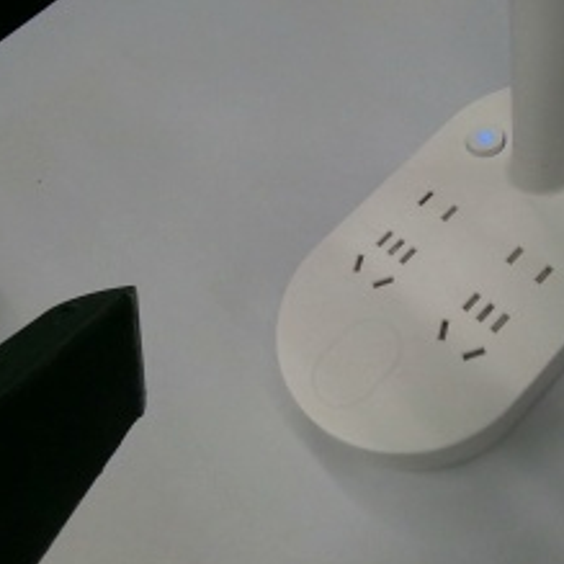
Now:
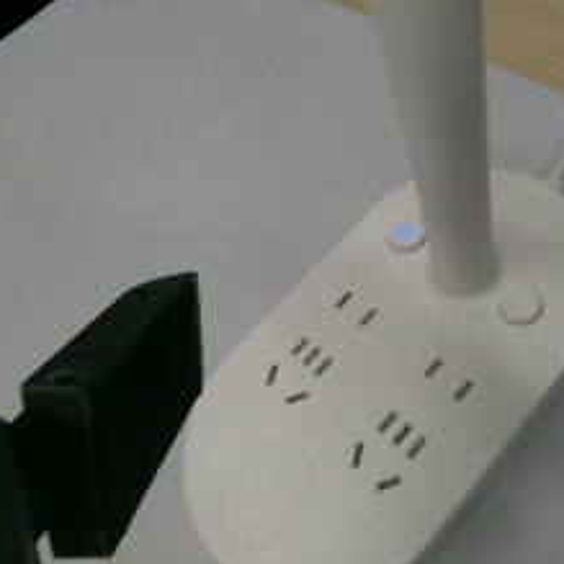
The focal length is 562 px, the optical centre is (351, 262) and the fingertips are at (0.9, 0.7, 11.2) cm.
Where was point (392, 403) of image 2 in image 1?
[475, 285]
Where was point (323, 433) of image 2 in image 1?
[409, 312]
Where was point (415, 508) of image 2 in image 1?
[499, 375]
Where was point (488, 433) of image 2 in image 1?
out of view
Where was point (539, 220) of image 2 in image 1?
out of view
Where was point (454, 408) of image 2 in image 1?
[535, 289]
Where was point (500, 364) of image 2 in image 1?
out of view
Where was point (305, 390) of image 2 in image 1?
[390, 275]
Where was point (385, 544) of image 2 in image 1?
[469, 406]
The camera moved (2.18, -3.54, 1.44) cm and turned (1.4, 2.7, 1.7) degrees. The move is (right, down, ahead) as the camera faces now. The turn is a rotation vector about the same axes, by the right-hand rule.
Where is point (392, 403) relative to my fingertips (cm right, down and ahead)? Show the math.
Match in image 1: (475, 285)
Lens distortion: small
Corrected for the turn = (475, 285) rotated by (-1.4, -2.7, -1.7) degrees = (448, 295)
Disparity in y = 295 - 403 = -108 px
Pixels from centre = 295 - 262 = 33 px
Depth = (focal length * move down - pixels from centre * move ahead) / disparity = (562 * (-3.54) - 33 * 1.44) / (-108) = (-1989.48 - 47.52) / (-108) = -2037 / (-108) = 18.9 cm
Right of the camera = (x - centre x) * depth / focal length = (392 - 351) * 18.9 / 562 = 1.4 cm
Down from the camera = (y - centre y) * depth / focal length = (403 - 262) * 18.9 / 562 = 4.7 cm
From the fingertips = (right, down, depth) - fingertips = (1.4, 4.7, 18.9) - (0.9, 0.7, 11.2) = (0.5, 4.0, 7.7) cm
Would closing now pinch that exact spot? no
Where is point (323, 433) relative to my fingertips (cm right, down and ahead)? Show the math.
Match in image 1: (409, 312)
Lens distortion: small
Corrected for the turn = (409, 312) rotated by (-1.4, -2.7, -1.7) degrees = (384, 324)
Disparity in y = 324 - 433 = -109 px
Pixels from centre = 324 - 262 = 62 px
Depth = (focal length * move down - pixels from centre * move ahead) / disparity = (562 * (-3.54) - 62 * 1.44) / (-109) = (-1989.48 - 89.28) / (-109) = -2078.76 / (-109) = 19.1 cm
Right of the camera = (x - centre x) * depth / focal length = (323 - 351) * 19.1 / 562 = -1.0 cm
Down from the camera = (y - centre y) * depth / focal length = (433 - 262) * 19.1 / 562 = 5.8 cm
From the fingertips = (right, down, depth) - fingertips = (-1.0, 5.8, 19.1) - (0.9, 0.7, 11.2) = (-1.9, 5.1, 7.9) cm
Would closing now pinch that exact spot? no
